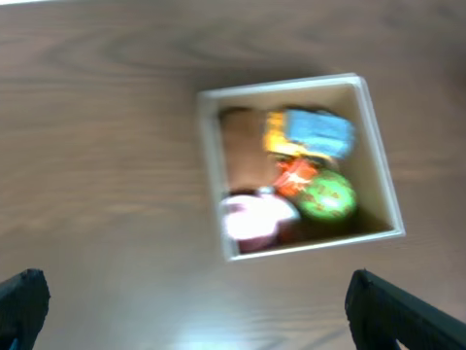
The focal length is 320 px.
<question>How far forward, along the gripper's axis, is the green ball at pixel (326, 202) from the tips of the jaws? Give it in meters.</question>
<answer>0.258 meters</answer>
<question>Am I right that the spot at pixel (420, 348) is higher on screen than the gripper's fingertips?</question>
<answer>No</answer>
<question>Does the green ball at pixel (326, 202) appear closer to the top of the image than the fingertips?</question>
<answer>Yes</answer>
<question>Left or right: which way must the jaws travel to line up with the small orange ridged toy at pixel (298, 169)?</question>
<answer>Right</answer>
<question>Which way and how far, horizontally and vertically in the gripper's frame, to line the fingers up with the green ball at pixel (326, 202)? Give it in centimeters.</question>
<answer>Right: 16.4 centimeters / down: 12.5 centimeters</answer>
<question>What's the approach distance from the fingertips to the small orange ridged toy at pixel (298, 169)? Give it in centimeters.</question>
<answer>28.8 centimeters</answer>
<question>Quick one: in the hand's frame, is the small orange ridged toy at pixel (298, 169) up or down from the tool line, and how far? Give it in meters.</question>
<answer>Down: 0.095 meters</answer>
